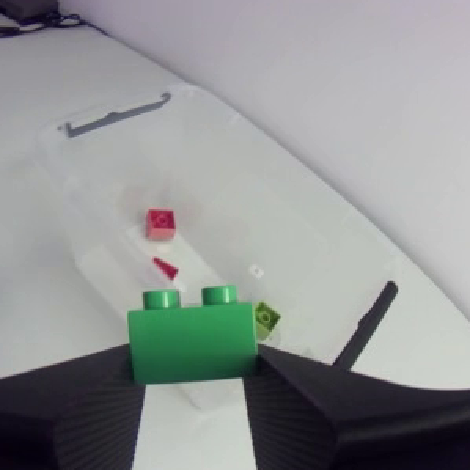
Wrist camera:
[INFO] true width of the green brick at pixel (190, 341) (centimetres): 1.9
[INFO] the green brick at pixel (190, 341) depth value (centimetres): 9.1
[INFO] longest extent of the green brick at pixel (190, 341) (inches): 1.3
